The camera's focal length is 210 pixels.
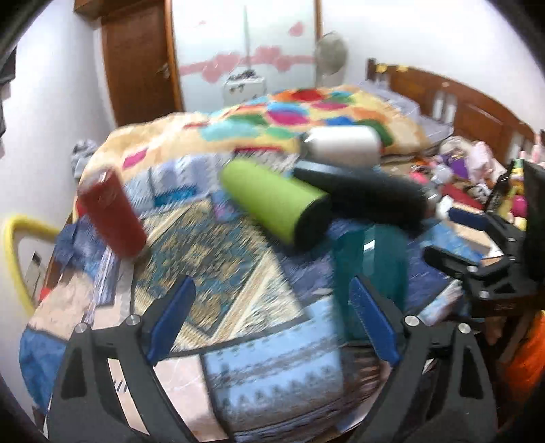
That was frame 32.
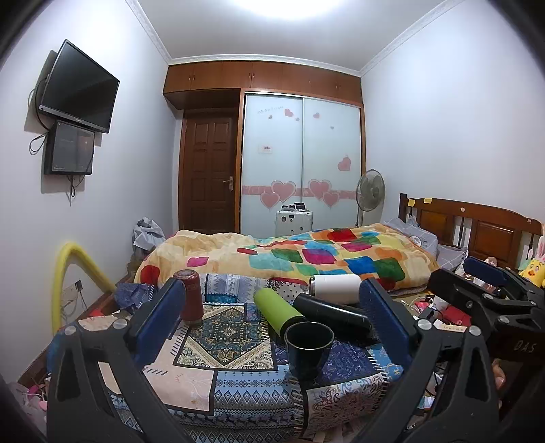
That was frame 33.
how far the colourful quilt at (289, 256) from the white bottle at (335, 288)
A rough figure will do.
approximately 48 centimeters
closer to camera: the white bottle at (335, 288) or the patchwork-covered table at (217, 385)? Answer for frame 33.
the patchwork-covered table
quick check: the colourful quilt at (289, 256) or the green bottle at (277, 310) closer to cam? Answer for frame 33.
the green bottle
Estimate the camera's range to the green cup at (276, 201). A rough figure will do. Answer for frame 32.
approximately 22 centimeters
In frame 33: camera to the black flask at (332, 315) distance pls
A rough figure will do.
approximately 39 centimeters
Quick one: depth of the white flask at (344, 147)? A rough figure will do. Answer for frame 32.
approximately 31 centimeters
